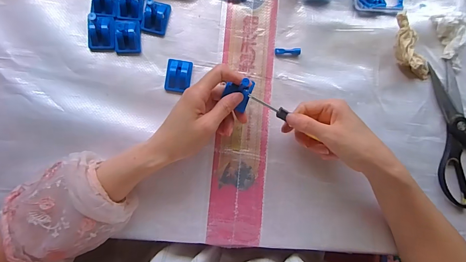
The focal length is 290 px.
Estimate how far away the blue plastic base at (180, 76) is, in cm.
40.0
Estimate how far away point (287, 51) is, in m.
0.417
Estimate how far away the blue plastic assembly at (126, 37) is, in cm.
39.5
